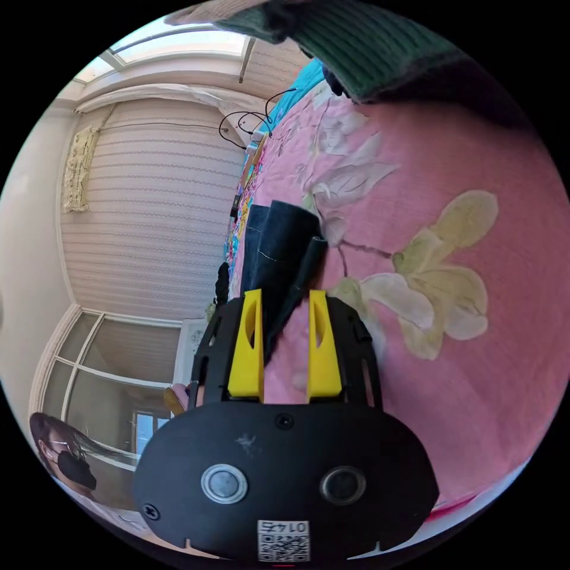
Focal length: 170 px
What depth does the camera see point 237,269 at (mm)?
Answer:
About 523 mm.
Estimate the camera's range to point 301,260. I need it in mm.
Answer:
About 141 mm.
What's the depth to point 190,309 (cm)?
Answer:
About 180.1 cm.
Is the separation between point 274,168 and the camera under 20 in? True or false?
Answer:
True.
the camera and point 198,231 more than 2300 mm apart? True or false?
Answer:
False.
